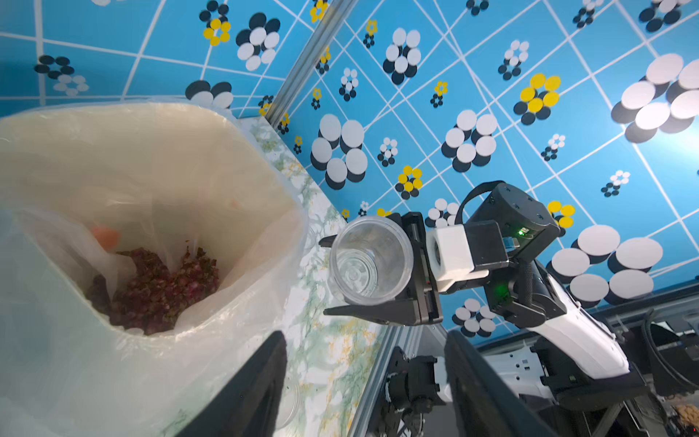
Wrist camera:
1. The spot at pixel [352, 63]: more than 93 cm from the lens or not?
No
2. Camera-to-spot at pixel [642, 308] range?
59.4 cm
3. What's the distance from my viewpoint to the spot at pixel [530, 362]?
42.2 cm
4. whats closer to the camera the spot at pixel [443, 160] or the spot at pixel [597, 68]
The spot at pixel [597, 68]
5. Need the closer of the spot at pixel [594, 147] and the spot at pixel [562, 258] to the camera.
The spot at pixel [594, 147]
6. Can you estimate how far the spot at pixel [352, 63] is from the spot at pixel [562, 258]?
75.5 cm
